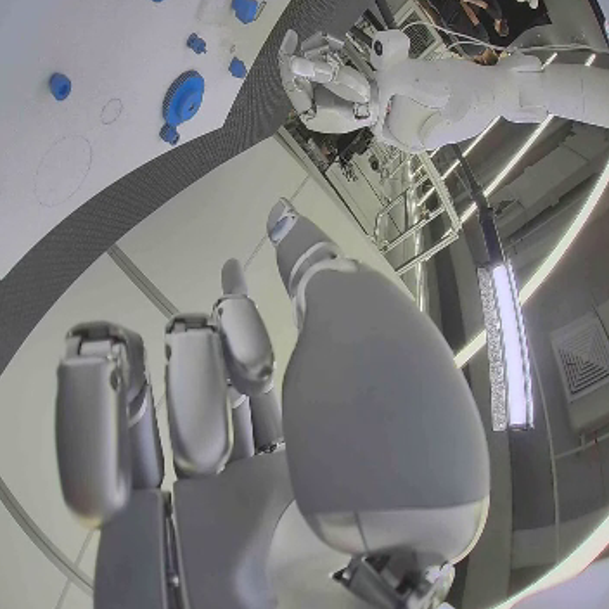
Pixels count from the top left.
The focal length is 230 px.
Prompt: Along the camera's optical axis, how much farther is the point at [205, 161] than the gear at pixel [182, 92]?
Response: Approximately 234 mm.

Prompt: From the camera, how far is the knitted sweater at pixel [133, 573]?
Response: I can't answer that: there isn't a knitted sweater in the photo.

